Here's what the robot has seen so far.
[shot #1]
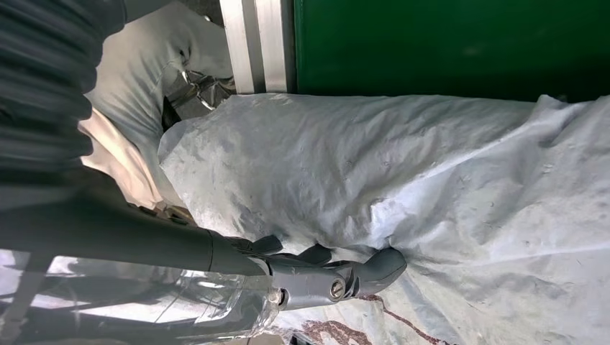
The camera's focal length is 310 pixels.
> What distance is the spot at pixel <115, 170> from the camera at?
Maybe 832 millimeters.
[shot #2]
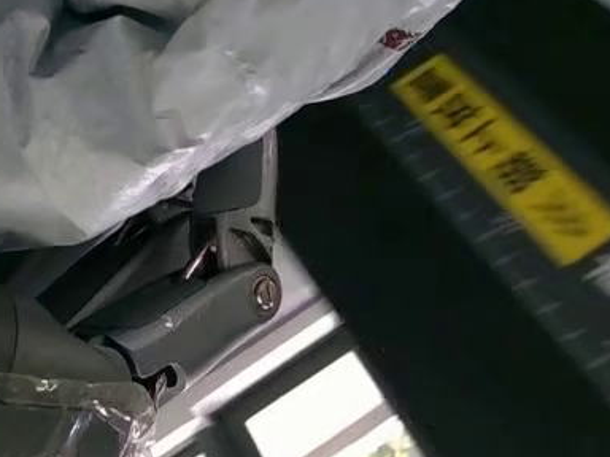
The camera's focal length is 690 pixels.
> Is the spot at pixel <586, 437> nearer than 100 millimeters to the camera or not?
no
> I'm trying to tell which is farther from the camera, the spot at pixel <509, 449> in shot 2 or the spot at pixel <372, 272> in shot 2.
My answer is the spot at pixel <372, 272> in shot 2.
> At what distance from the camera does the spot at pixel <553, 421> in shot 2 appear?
The camera is 194 millimeters from the spot at pixel <553, 421> in shot 2.
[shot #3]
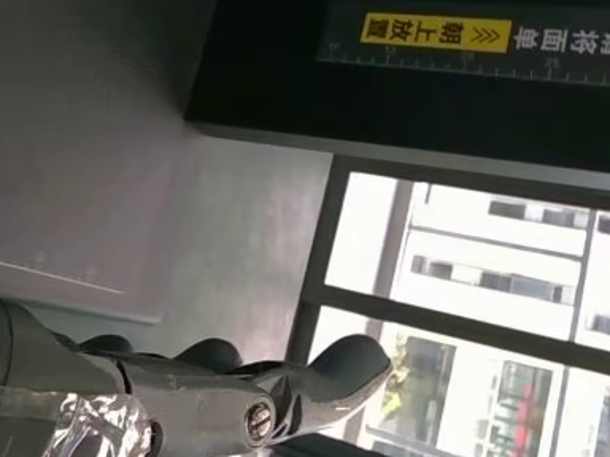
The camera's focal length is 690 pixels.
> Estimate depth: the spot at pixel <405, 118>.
Its depth is about 425 millimeters.
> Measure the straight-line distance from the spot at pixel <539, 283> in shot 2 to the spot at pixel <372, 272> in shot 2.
They're about 49 millimeters apart.
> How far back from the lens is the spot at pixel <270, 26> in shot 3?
Depth: 466 millimeters.
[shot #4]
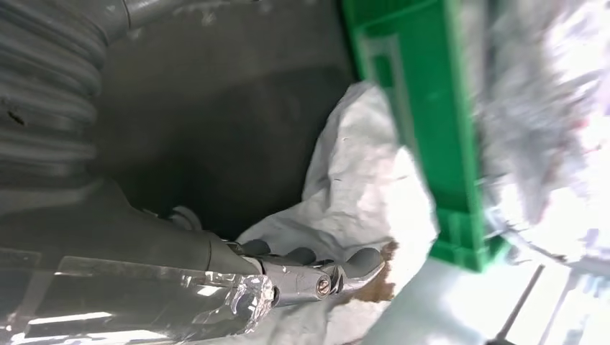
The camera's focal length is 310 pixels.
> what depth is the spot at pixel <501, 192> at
Approximately 214 millimeters.
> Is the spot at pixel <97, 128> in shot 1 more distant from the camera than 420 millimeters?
yes
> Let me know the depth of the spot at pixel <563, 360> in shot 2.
Maybe 200 millimeters.
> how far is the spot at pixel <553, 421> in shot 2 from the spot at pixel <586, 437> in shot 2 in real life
It's about 8 millimeters.
